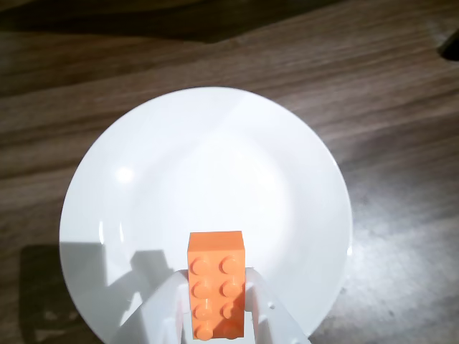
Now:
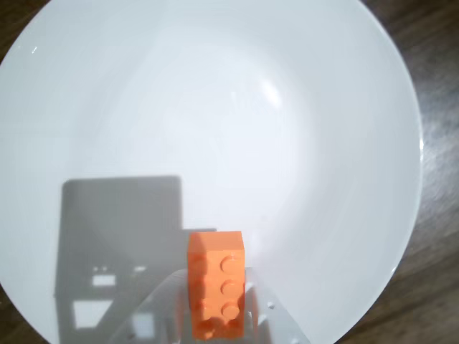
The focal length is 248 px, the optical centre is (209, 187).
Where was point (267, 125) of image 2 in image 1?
[265, 204]
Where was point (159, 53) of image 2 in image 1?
[210, 145]
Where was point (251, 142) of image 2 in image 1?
[252, 212]
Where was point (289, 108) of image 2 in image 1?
[280, 198]
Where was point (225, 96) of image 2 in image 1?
[243, 180]
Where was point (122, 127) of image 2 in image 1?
[174, 180]
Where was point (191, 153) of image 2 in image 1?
[213, 208]
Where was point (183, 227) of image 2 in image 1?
hidden
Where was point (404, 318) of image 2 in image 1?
out of view
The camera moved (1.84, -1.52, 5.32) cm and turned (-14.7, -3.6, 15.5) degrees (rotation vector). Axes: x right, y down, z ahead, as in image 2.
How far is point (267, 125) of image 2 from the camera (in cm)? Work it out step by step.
In image 1: (265, 204)
Lens distortion: small
Corrected for the turn = (265, 204) rotated by (14.7, 3.6, -15.5) degrees = (277, 122)
Shift in x = 277 - 267 = 10 px
Pixels from centre = 277 - 209 = 68 px
Depth = (focal length · move right - pixels from centre · move ahead) / shift = (248 · 1.84 - 68 · 5.32) / 10 = (456.32 - 361.76) / 10 = 94.56 / 10 = 9.5 cm
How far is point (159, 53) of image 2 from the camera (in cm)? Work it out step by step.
In image 1: (210, 145)
Lens distortion: small
Corrected for the turn = (210, 145) rotated by (14.7, 3.6, -15.5) degrees = (205, 75)
Shift in x = 205 - 159 = 46 px
Pixels from centre = 205 - 209 = -4 px
Depth = (focal length · move right - pixels from centre · move ahead) / shift = (248 · 1.84 - (-4) · 5.32) / 46 = (456.32 - (-21.28)) / 46 = 477.6 / 46 = 10.4 cm
